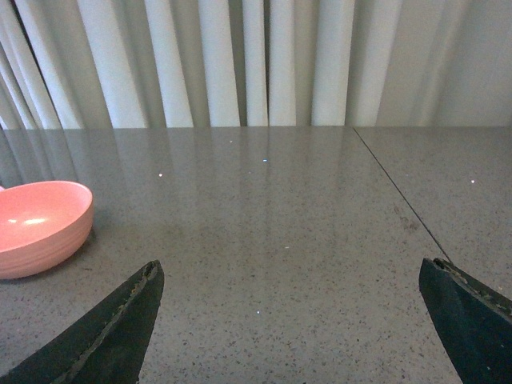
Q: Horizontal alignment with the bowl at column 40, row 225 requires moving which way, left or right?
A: For the bowl at column 40, row 225, it's left.
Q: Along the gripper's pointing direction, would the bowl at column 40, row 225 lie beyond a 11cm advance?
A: Yes.
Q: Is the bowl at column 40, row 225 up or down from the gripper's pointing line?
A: Move down.
